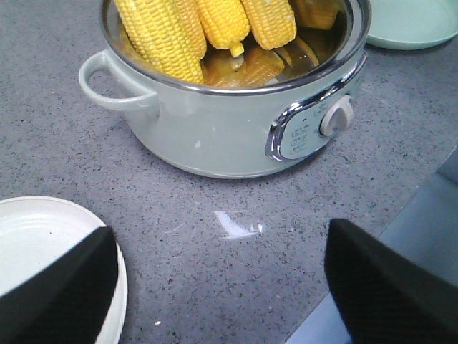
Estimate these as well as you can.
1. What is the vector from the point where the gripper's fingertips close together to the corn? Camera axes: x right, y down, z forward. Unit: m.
(0.003, -0.172, 0.239)
